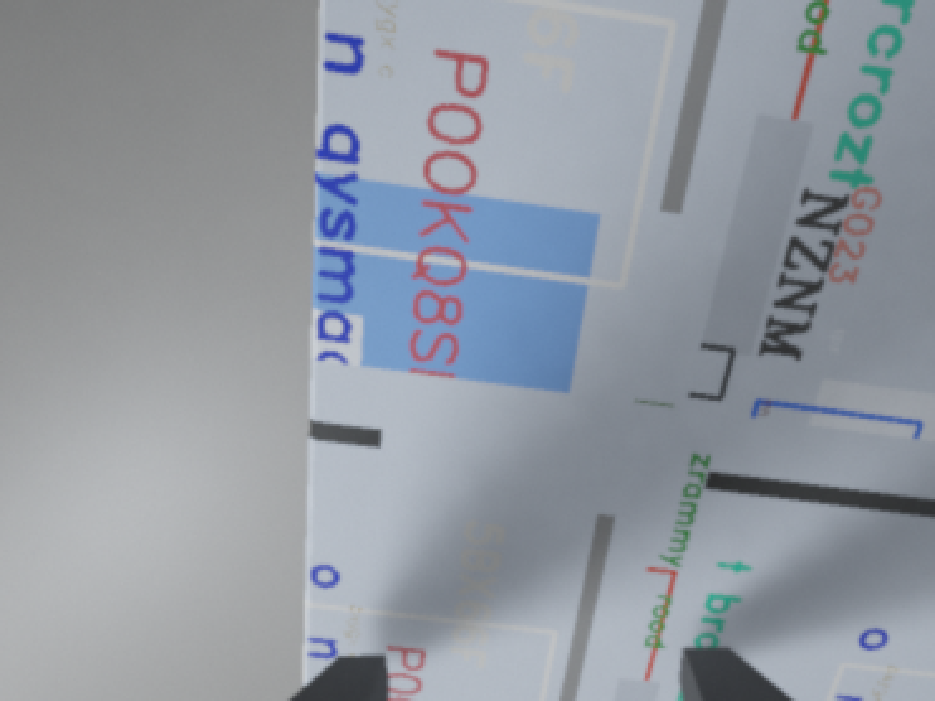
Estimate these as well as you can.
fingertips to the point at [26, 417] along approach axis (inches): 3.0
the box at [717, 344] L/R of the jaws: right
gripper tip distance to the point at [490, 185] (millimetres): 69
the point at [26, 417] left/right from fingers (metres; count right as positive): -0.117
